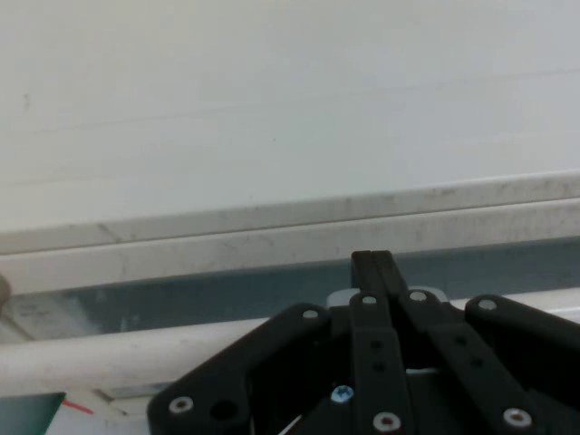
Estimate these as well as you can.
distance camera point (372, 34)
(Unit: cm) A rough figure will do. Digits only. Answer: 27
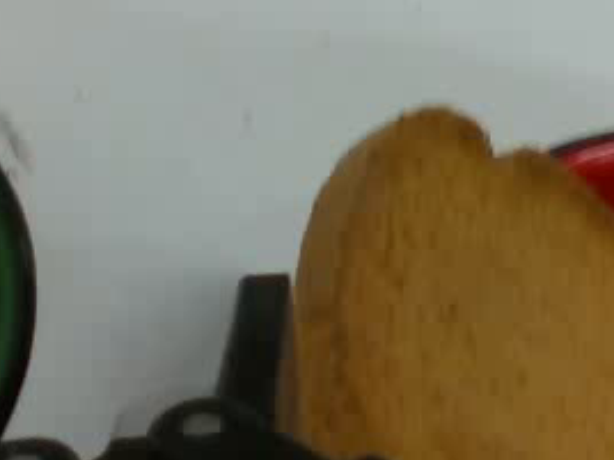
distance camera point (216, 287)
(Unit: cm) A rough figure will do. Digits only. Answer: 35
